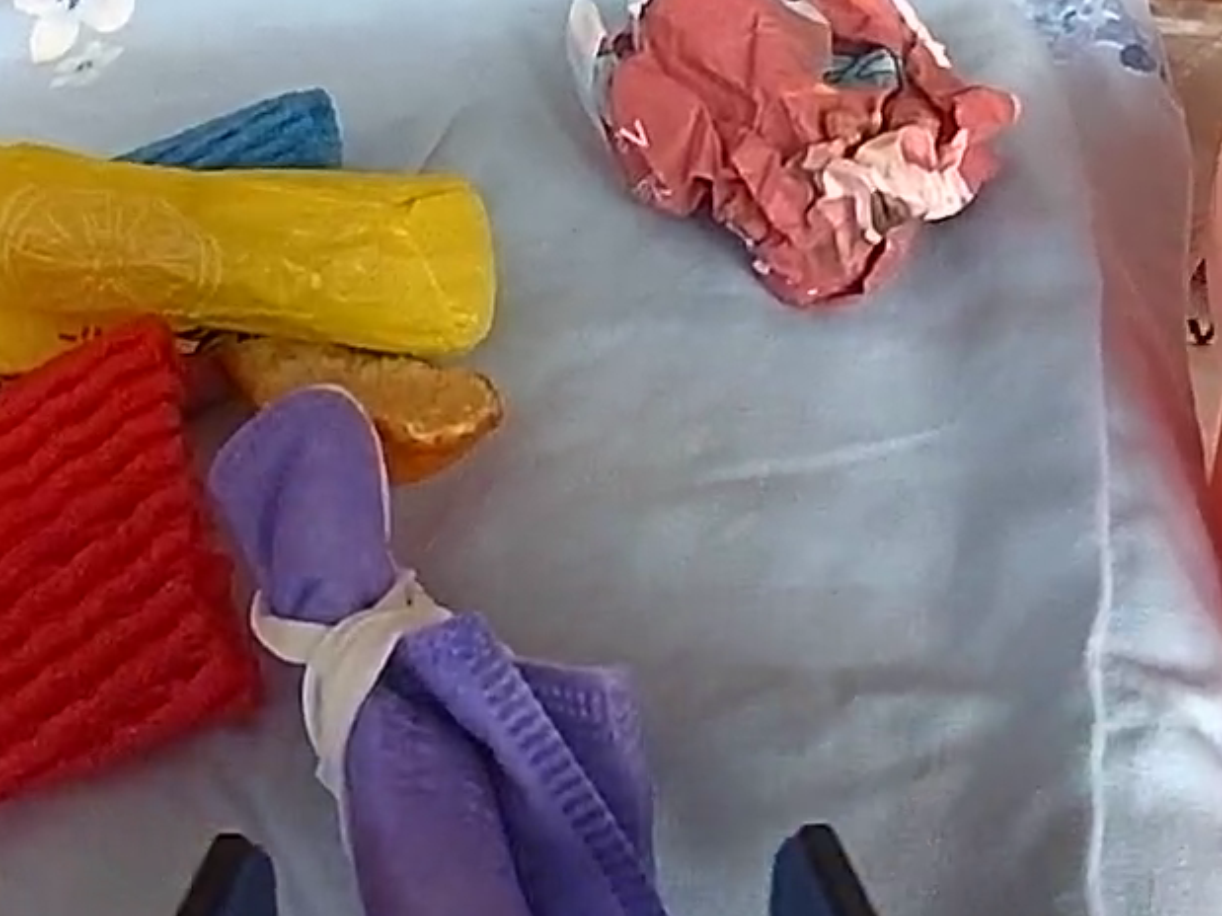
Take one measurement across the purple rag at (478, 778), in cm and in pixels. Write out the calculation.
Actual size: about 3.3 cm
Opposite edges: (341, 825), (637, 725)
Size in pixels = sqrt((637 - 341)^2 + (825 - 725)^2) = 312 px
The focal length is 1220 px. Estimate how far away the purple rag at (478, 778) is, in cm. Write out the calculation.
Depth = focal length * actual size / size in pixels = 1220 * 3.3 / 312 = 12.9 cm
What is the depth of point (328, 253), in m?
0.185
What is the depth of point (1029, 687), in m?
0.142
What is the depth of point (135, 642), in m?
0.160
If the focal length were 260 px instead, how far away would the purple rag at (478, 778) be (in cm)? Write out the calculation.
Depth = focal length * actual size / size in pixels = 260 * 3.3 / 312 = 2.8 cm
